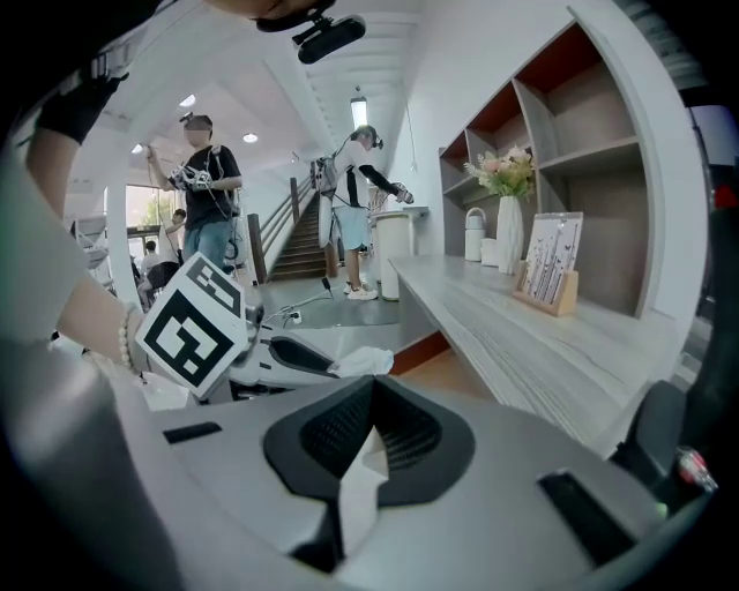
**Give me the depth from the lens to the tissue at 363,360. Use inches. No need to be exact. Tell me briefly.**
The depth of the tissue at 363,360 is 7 inches.

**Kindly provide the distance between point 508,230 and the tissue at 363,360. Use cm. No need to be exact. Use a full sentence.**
The distance of point 508,230 from the tissue at 363,360 is about 48 centimetres.

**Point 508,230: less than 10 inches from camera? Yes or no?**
No.

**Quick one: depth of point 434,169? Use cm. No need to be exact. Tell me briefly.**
In camera coordinates, point 434,169 has a depth of 111 centimetres.

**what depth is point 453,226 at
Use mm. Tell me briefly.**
The range from the camera to point 453,226 is 859 millimetres.

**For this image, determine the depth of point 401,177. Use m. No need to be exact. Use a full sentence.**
The estimated depth of point 401,177 from the camera is 2.22 metres.

